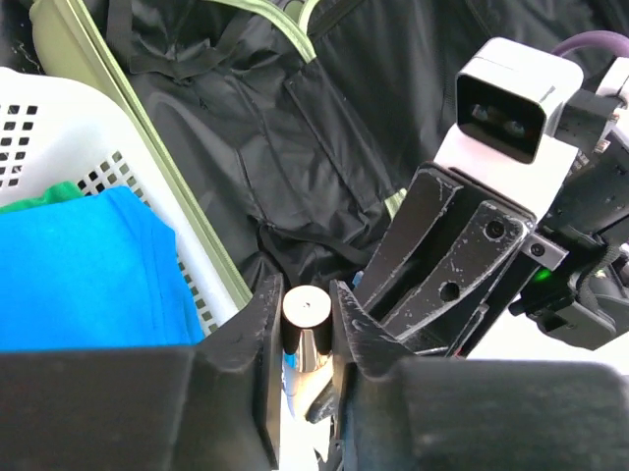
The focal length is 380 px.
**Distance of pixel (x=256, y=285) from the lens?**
16.1 inches

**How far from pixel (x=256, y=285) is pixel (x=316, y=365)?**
11.0 inches

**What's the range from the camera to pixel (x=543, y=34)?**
20.7 inches

